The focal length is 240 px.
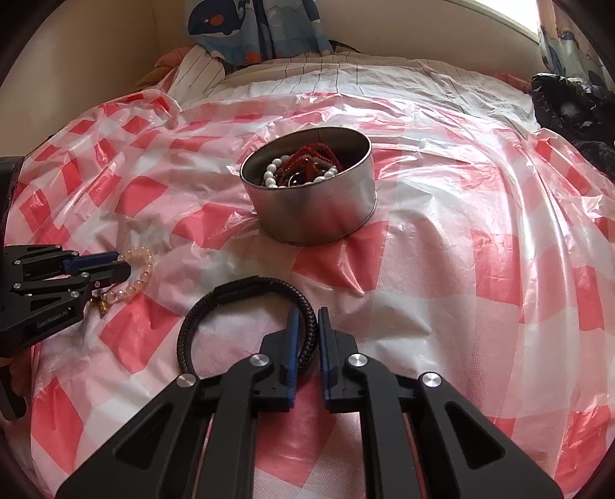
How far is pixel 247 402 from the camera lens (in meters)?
0.058

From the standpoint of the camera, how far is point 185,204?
0.660 feet

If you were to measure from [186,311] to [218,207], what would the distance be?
107 mm

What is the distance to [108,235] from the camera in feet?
0.565

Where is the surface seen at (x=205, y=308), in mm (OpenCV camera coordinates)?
(-62, 30, 130)

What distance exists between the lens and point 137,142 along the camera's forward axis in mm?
265

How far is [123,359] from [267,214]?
14.3cm

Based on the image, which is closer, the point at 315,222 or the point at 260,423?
the point at 260,423

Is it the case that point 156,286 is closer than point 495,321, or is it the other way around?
point 495,321

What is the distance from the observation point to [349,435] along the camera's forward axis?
0.082 meters

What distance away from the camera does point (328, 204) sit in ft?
0.457

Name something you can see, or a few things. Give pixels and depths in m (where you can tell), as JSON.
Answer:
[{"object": "striped white cover", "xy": [346, 77], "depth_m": 0.490}, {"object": "black braided bracelet", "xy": [230, 293]}, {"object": "round metal tin", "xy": [318, 214], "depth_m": 0.144}]

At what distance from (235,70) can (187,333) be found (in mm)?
918

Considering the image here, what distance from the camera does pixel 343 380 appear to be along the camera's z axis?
73 mm

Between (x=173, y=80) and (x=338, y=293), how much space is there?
29.23 inches

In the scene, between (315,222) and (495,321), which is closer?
(495,321)

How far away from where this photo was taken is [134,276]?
0.153 m

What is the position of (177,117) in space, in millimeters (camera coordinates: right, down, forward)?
(-288, -308, 391)
